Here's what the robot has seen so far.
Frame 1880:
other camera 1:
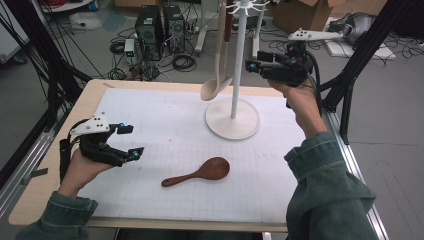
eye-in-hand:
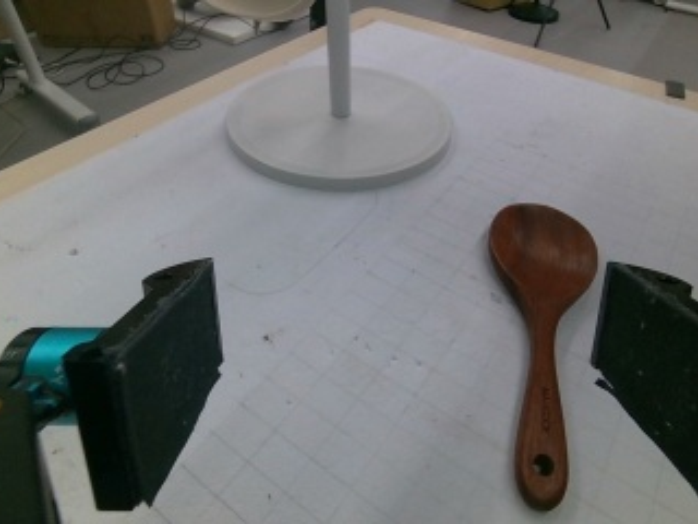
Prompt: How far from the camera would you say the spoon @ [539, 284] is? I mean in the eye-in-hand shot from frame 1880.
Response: Approx. 11.6 in

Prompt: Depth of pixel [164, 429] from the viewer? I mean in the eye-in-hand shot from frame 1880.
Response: Approx. 3.0 in

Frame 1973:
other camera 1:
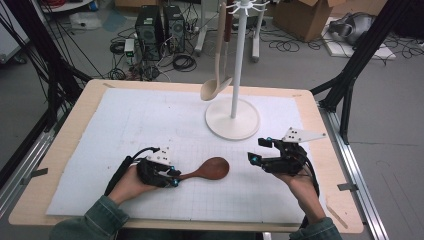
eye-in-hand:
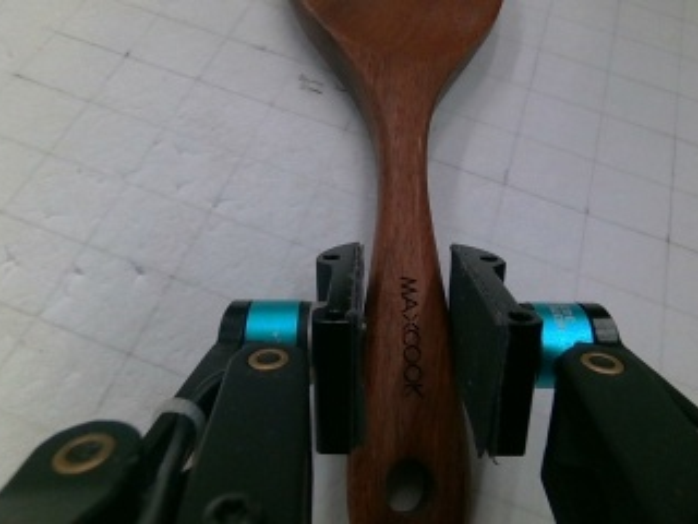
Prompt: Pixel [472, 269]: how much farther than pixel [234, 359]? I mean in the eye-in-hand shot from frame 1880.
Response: Approx. 2.1 in

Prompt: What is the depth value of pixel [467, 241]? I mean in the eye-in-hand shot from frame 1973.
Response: Approx. 4.9 in

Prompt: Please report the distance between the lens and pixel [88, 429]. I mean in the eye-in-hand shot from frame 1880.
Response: Approx. 2.6 in

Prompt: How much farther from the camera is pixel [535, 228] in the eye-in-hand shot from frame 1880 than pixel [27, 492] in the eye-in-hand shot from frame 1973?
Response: 11.3 in

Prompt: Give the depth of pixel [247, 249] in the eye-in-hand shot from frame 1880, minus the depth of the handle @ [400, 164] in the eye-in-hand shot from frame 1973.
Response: 9.0 in

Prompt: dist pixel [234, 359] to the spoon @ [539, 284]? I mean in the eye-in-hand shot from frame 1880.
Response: Approx. 7.5 in

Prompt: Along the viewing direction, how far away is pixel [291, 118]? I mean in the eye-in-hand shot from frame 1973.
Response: Approx. 5.4 in

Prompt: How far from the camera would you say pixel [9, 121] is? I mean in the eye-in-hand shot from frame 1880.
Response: Approx. 62.1 in

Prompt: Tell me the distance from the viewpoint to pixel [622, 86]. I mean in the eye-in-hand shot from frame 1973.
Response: Approx. 6.1 in

